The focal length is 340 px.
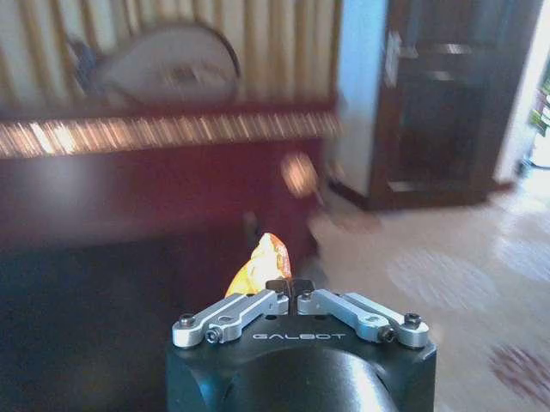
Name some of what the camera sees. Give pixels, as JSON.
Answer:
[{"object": "orange scrap", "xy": [258, 267]}]

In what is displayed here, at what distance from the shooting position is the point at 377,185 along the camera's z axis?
1.976 meters

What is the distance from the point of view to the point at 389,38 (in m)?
1.639

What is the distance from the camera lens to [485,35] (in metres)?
1.702

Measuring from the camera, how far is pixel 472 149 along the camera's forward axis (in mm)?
1971

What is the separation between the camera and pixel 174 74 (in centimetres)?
150.7

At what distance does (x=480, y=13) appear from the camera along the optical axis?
166.4cm
